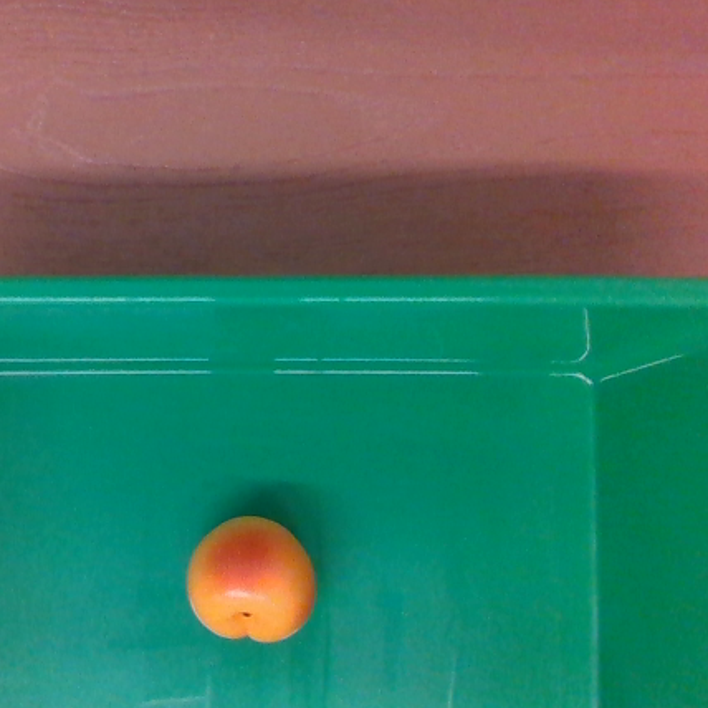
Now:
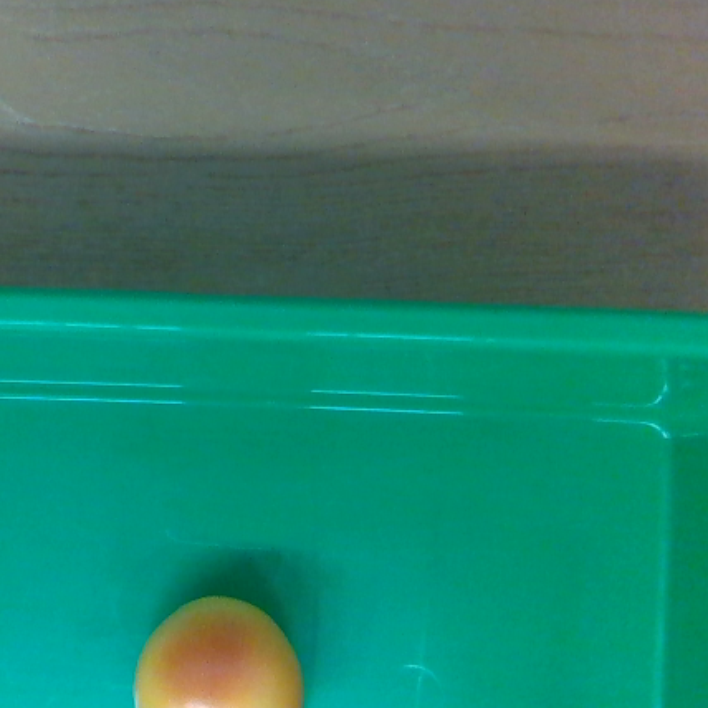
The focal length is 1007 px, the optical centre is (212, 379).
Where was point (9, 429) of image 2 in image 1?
[82, 397]
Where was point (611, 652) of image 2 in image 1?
[554, 554]
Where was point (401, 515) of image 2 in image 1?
[387, 453]
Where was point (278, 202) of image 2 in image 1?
[283, 215]
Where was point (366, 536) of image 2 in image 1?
[361, 470]
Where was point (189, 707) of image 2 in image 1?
[230, 593]
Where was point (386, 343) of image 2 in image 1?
[361, 308]
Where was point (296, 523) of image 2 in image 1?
[306, 462]
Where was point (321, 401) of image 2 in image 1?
[322, 367]
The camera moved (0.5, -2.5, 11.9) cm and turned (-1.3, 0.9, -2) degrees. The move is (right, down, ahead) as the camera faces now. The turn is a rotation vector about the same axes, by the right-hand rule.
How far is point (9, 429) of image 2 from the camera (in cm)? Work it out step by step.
In image 1: (82, 397)
Lens distortion: small
Corrected for the turn = (82, 397) rotated by (1.3, -0.9, 2) degrees = (66, 369)
Parallax in y = 369 - 429 = -60 px
Pixels from centre = 369 - 379 = -10 px
Depth = (focal length · move down - pixels from centre · move ahead) / parallax = (1007 · (-2.5) - (-10) · 11.9) / (-60) = (-2517.5 - (-119)) / (-60) = -2398.5 / (-60) = 40.0 cm
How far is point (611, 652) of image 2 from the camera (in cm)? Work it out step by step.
In image 1: (554, 554)
Lens distortion: small
Corrected for the turn = (554, 554) rotated by (1.3, -0.9, 2) degrees = (529, 541)
Parallax in y = 541 - 652 = -111 px
Pixels from centre = 541 - 379 = 162 px
Depth = (focal length · move down - pixels from centre · move ahead) / parallax = (1007 · (-2.5) - 162 · 11.9) / (-111) = (-2517.5 - 1927.8) / (-111) = -4445.3 / (-111) = 40.0 cm
